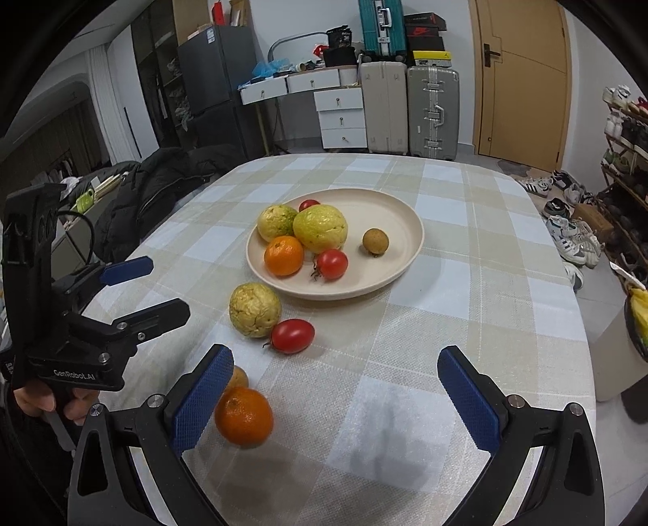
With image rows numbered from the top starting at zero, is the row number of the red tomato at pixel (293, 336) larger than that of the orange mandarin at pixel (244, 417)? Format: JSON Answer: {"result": "no"}
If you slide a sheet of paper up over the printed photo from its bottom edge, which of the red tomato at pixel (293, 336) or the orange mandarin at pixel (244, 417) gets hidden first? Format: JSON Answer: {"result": "the orange mandarin"}
